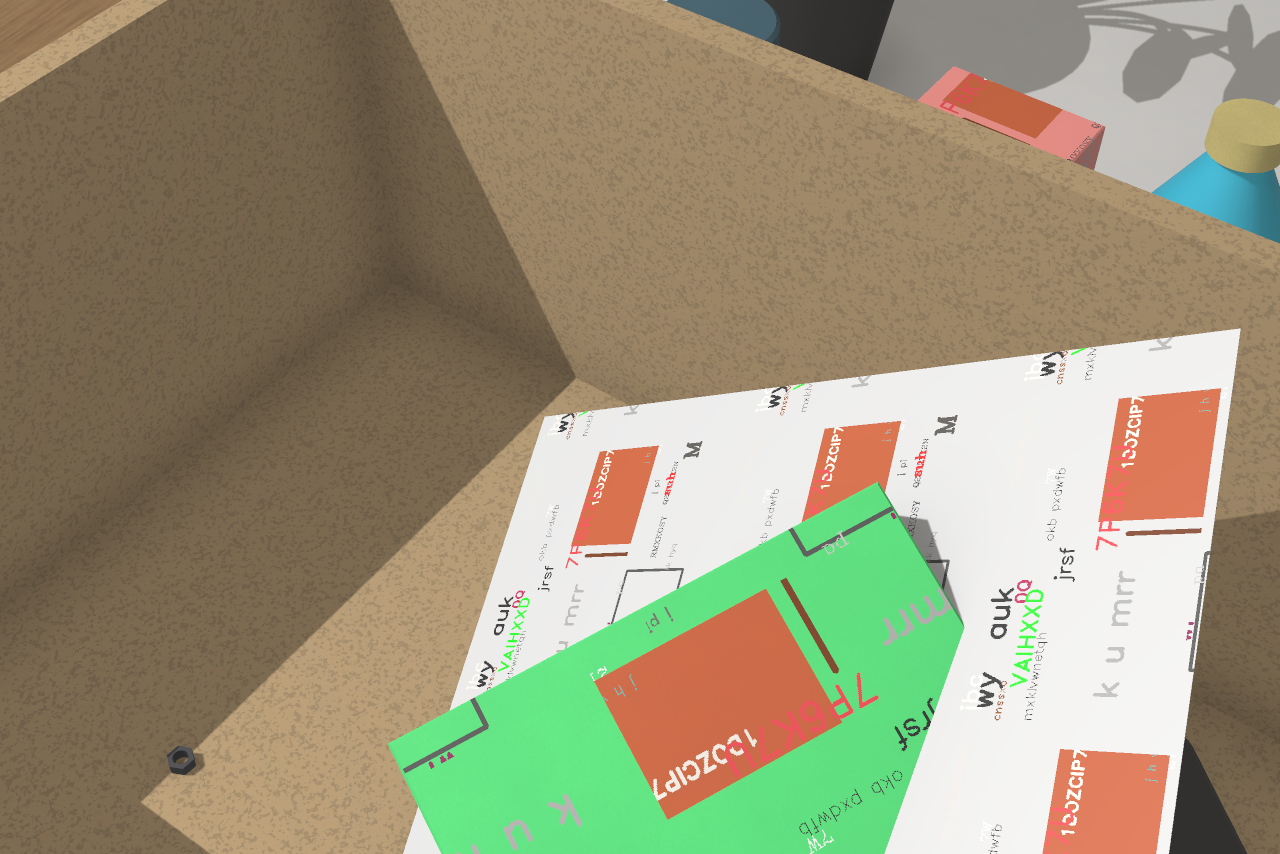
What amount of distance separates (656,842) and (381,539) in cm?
28.3

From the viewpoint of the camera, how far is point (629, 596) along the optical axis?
0.590 m

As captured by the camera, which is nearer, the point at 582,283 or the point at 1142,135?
the point at 582,283

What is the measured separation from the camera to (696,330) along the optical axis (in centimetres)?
70.5

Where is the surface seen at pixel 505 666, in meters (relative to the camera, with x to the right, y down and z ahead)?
(-0.051, 0.091, 0.616)

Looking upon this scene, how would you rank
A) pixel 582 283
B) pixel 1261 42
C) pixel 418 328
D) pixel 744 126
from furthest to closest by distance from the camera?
pixel 1261 42 > pixel 418 328 > pixel 582 283 > pixel 744 126

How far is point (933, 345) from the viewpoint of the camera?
624 mm

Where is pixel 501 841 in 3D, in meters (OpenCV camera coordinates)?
(-0.040, 0.120, 0.469)

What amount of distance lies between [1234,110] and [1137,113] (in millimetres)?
319

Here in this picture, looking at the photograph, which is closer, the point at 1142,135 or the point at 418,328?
the point at 418,328

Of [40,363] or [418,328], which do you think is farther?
[418,328]

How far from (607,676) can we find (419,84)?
33.6 cm

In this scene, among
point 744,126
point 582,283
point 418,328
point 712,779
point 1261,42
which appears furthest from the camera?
point 1261,42

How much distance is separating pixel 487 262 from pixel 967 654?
0.363 m

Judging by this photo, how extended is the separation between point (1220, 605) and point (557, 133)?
0.327m

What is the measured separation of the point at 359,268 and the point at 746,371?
21.4cm

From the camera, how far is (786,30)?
880mm

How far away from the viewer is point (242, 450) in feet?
2.462

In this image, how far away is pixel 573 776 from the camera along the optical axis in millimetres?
474

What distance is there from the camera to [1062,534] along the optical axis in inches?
18.90

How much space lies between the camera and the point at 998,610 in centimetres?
48.2

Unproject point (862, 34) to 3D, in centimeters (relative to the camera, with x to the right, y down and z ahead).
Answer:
(12.4, -21.8, 89.7)

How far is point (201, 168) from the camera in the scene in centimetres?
67.2
